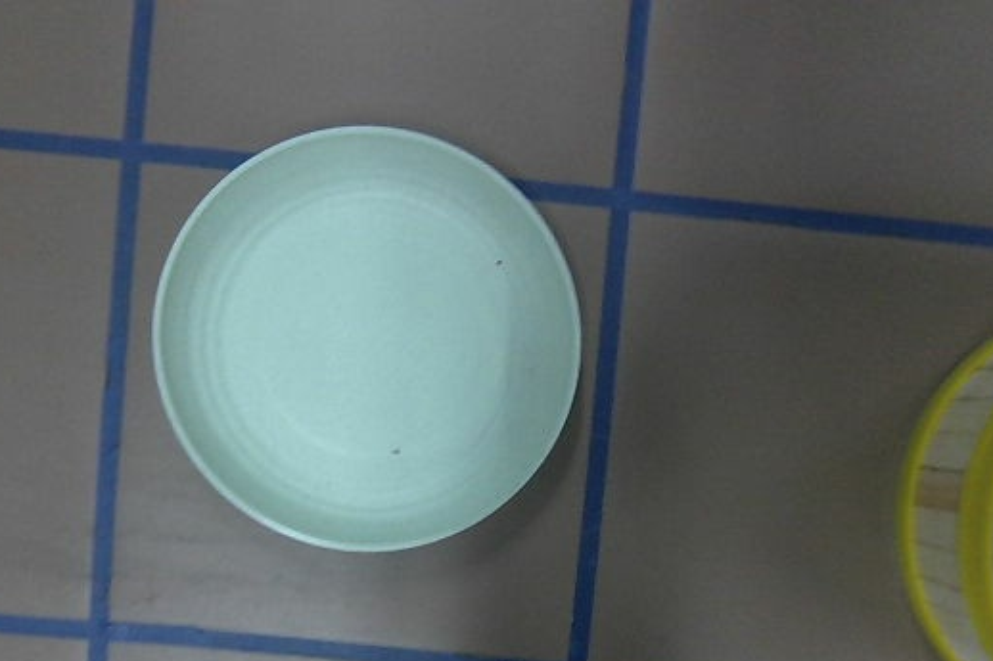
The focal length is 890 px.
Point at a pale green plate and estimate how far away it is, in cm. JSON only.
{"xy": [367, 336], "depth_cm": 44.0}
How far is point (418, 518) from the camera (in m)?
0.438
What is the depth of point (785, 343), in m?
0.443
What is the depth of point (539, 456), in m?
0.423
